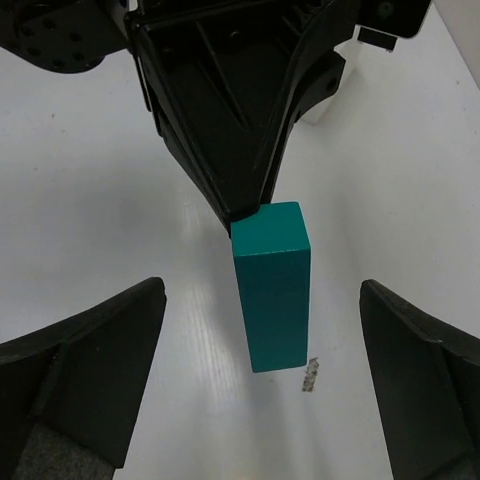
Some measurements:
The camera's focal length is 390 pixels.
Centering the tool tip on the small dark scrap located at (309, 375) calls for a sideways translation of 36 millimetres to the right.
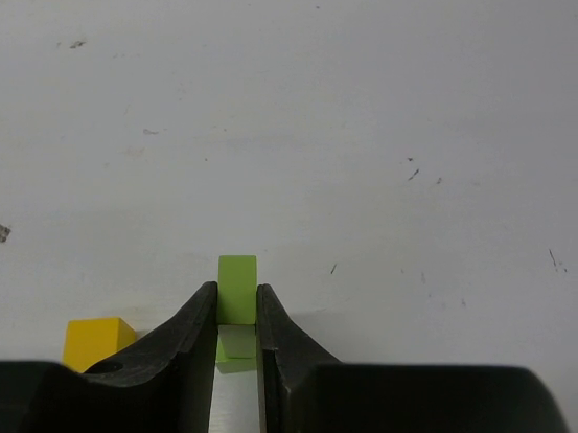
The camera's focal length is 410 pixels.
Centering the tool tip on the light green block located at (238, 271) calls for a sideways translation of 1 millimetre to the right.
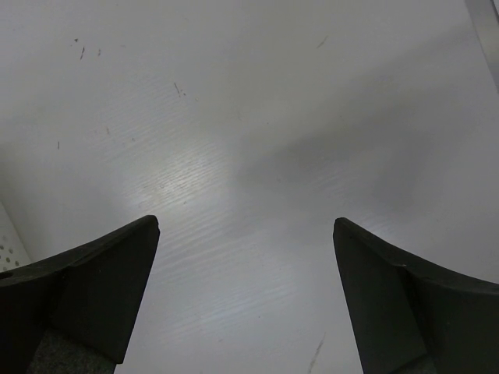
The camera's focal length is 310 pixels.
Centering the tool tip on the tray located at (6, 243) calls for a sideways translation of 219 millimetres to the left.
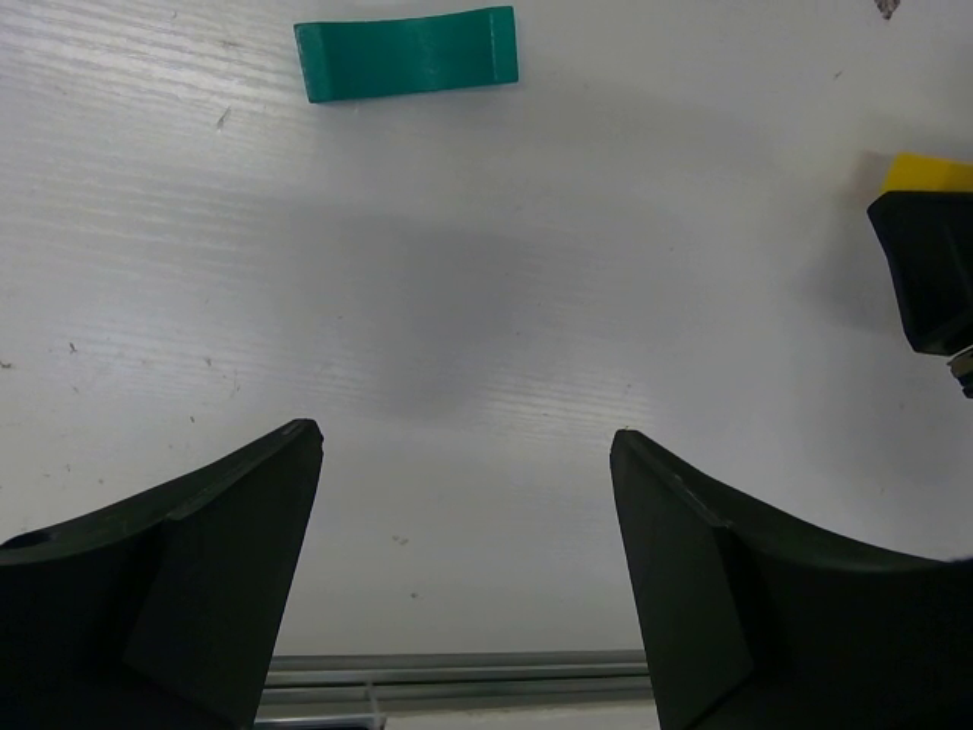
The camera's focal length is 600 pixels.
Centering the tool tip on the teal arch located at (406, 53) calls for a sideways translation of 23 millimetres to the left.
